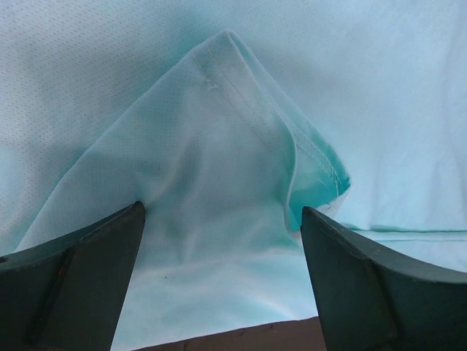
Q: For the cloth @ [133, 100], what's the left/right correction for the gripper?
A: Roughly 38 mm left for the cloth @ [133, 100].
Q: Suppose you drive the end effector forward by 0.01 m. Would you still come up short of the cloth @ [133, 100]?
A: yes
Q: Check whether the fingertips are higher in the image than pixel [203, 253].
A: Yes.
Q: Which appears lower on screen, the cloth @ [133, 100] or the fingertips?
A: In the image, the fingertips appear lower than the cloth @ [133, 100].
